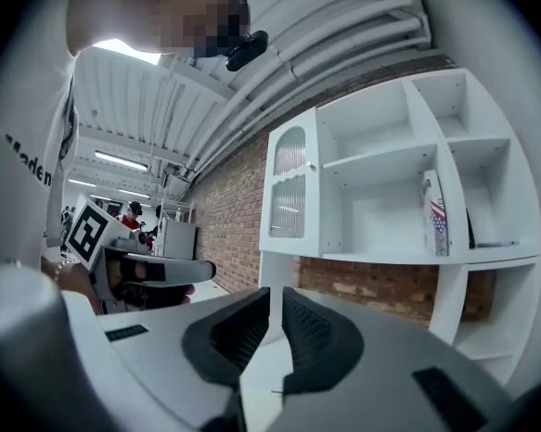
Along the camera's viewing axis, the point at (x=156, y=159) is 2.64 metres out.
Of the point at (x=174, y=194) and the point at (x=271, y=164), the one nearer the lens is the point at (x=271, y=164).
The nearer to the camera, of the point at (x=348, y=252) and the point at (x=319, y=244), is the point at (x=319, y=244).
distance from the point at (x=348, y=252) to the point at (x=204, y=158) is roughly 2.26 metres
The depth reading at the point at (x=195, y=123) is 1.76 metres.
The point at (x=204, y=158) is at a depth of 2.00 metres.
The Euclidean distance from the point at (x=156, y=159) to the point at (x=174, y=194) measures 1.66 metres.
